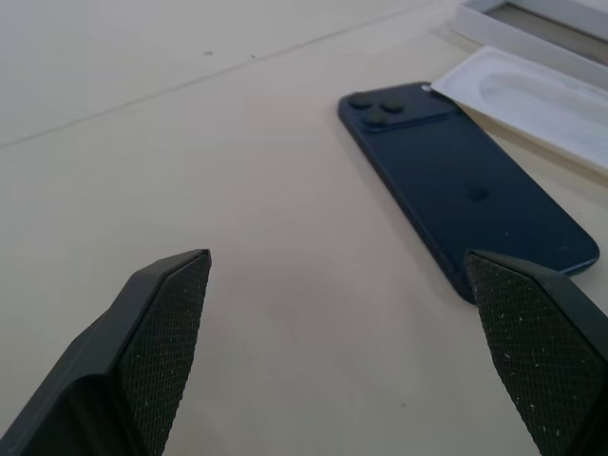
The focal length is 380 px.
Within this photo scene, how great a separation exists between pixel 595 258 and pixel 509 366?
13.3 centimetres

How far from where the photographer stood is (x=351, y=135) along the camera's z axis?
9.27 inches

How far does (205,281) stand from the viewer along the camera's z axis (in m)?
0.099

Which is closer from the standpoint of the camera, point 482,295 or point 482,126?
point 482,295

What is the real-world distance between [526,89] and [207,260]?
28.2cm

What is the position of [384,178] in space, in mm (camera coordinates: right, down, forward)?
(45, -28, 209)

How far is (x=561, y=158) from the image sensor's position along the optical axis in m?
0.228

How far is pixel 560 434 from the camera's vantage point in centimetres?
6.5

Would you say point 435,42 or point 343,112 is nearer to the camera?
point 343,112

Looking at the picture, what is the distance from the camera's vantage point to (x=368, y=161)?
0.728 feet

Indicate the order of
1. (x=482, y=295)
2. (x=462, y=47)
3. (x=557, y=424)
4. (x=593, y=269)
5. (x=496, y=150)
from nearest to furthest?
(x=557, y=424)
(x=482, y=295)
(x=593, y=269)
(x=496, y=150)
(x=462, y=47)

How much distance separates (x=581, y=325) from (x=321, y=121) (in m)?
0.206

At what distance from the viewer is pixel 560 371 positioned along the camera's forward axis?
0.215ft

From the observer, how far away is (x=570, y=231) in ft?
0.605

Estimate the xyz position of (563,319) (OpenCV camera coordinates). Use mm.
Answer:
(46, 16, 65)

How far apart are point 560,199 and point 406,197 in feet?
0.297

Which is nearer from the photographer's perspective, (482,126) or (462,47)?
(482,126)

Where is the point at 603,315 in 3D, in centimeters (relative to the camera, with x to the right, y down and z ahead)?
(5.2, 1.5, 6.4)

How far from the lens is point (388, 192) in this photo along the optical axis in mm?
206

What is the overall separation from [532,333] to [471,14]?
33.7cm

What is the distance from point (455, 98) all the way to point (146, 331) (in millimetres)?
251

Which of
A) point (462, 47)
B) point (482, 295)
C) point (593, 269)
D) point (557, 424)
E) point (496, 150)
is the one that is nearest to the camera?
point (557, 424)

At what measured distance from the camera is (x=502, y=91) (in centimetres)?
27.3
